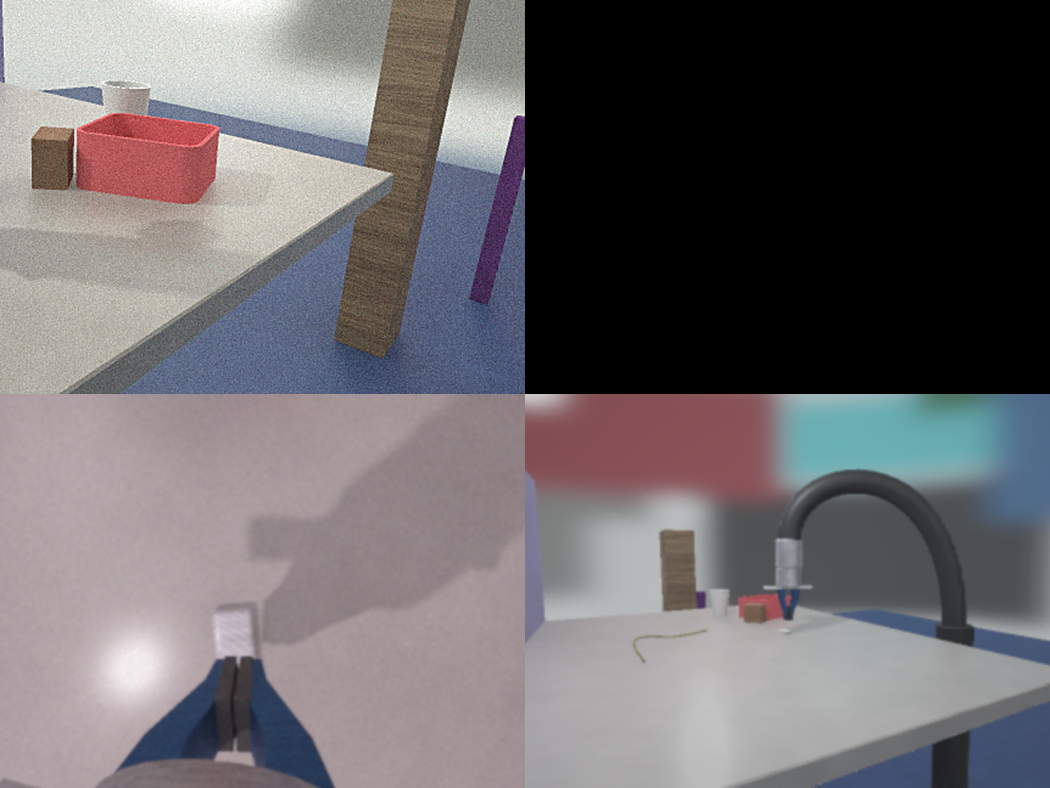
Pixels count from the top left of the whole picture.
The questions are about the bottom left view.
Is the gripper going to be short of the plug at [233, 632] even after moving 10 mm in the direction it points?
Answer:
yes
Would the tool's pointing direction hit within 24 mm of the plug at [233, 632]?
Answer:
yes
